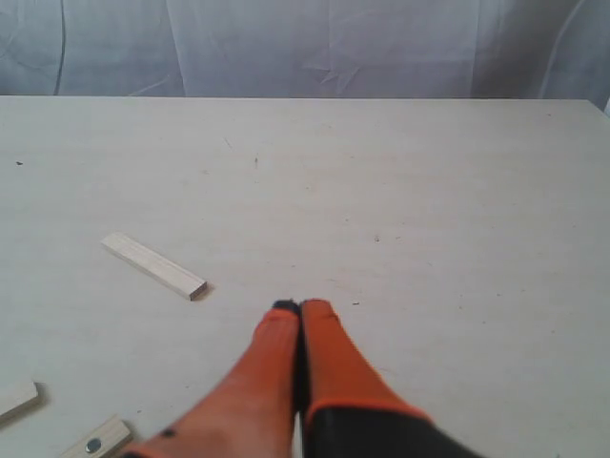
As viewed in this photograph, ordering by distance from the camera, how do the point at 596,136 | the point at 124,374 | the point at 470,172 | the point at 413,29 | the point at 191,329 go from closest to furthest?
the point at 124,374 → the point at 191,329 → the point at 470,172 → the point at 596,136 → the point at 413,29

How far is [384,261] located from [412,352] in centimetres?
9.1

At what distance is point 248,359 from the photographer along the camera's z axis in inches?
3.40

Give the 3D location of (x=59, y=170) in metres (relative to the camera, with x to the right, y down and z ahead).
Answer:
(-0.271, -0.044, 0.526)

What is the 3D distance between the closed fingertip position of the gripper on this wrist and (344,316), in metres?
0.231

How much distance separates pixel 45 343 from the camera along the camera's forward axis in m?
0.330

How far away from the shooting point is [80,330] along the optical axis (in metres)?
0.339

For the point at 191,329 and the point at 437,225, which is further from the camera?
the point at 437,225

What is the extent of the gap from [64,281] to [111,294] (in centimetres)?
4.6

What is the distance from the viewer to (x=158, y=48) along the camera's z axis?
79.0cm

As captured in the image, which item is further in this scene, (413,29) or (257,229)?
(413,29)

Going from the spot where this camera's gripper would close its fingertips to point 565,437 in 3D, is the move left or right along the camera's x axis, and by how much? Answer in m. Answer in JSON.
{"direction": "right", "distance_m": 0.149}

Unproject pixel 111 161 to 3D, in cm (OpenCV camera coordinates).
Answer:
(-22.1, -5.6, 54.1)

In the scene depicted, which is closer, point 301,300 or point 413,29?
point 301,300

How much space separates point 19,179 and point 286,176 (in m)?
0.287

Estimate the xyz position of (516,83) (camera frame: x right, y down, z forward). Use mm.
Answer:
(351, -210, 783)

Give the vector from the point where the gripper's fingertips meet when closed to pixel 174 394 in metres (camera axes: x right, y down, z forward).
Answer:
(-0.080, 0.083, 0.175)

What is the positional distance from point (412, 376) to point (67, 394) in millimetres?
218

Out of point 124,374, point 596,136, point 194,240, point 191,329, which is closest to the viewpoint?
point 124,374

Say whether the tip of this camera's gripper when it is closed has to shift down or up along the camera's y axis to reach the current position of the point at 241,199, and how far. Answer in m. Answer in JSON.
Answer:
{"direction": "up", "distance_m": 0.042}

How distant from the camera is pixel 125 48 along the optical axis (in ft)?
2.609

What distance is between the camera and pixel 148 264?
0.383 meters

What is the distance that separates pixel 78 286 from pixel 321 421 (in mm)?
356

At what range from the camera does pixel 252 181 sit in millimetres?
500

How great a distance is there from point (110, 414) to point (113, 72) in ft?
2.241

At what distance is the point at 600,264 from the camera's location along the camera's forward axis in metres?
0.386

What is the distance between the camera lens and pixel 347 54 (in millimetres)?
770
